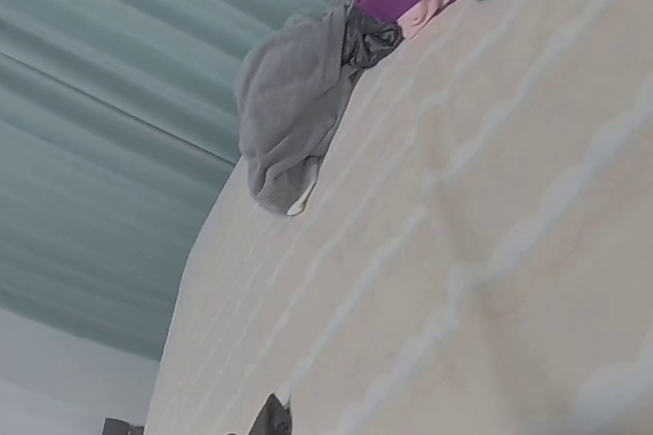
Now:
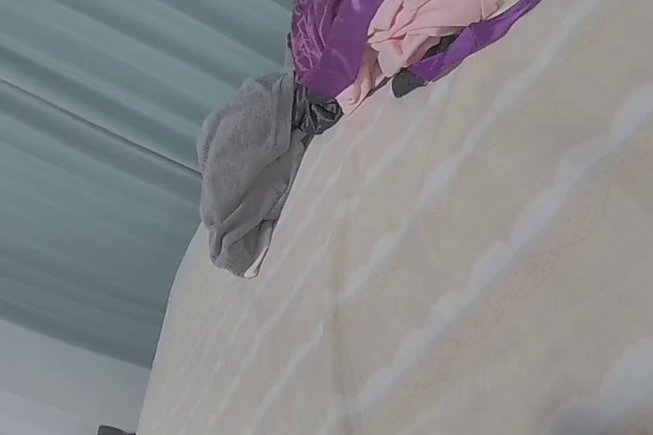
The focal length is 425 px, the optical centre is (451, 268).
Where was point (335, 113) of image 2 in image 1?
[394, 40]
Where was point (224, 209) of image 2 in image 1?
[268, 141]
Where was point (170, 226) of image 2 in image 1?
[182, 215]
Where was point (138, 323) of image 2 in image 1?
[147, 313]
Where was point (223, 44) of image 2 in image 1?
[242, 23]
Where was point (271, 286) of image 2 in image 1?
[326, 211]
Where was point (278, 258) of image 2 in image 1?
[335, 181]
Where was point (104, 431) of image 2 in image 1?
[111, 424]
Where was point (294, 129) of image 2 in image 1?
[343, 64]
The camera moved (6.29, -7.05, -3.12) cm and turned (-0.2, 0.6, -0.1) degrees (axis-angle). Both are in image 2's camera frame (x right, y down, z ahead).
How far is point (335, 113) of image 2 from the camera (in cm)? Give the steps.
Match in image 1: (394, 40)
Lens distortion: too large to triangulate
Estimated depth ≈ 44.4 cm
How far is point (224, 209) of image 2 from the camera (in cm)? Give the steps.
Match in image 1: (268, 141)
Lens distortion: too large to triangulate
Estimated depth ≈ 45.6 cm
